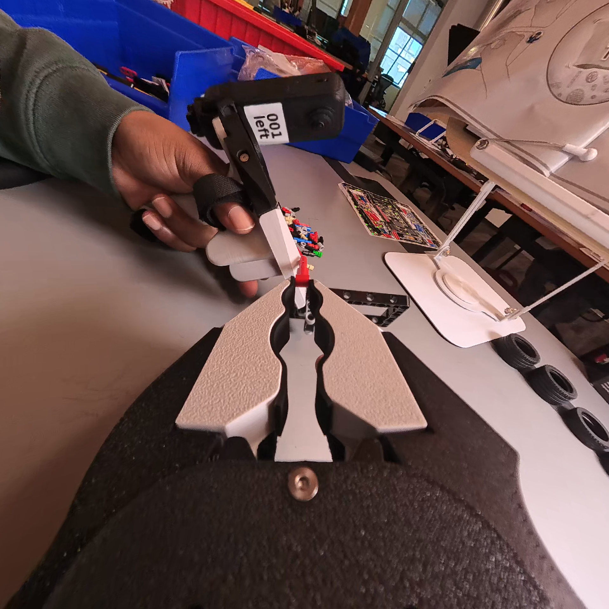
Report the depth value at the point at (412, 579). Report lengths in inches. 1.5 inches.
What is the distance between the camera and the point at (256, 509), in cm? 4.6 centimetres.
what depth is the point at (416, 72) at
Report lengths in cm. 405.0 centimetres.
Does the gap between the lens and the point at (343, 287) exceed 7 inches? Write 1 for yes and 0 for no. 1
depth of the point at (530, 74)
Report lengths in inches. 10.2 inches.
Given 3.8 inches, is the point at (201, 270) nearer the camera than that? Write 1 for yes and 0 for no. 0
